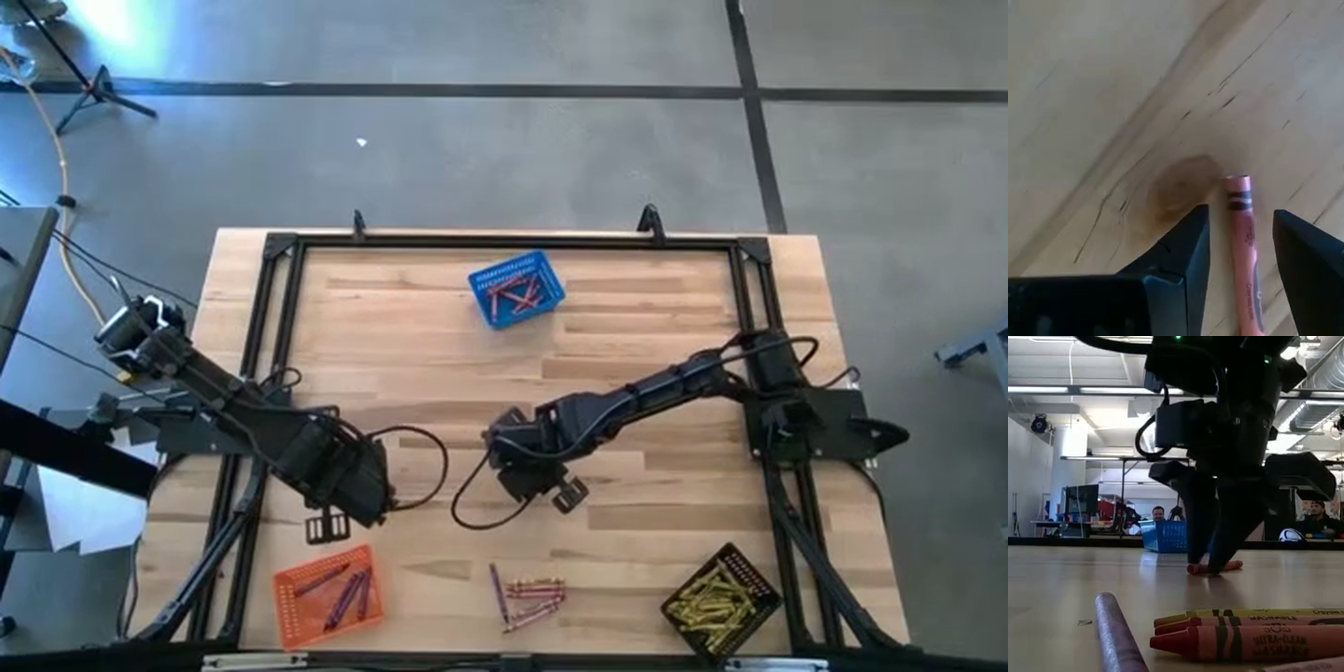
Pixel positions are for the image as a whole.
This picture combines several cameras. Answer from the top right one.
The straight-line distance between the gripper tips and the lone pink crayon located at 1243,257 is 16 mm.
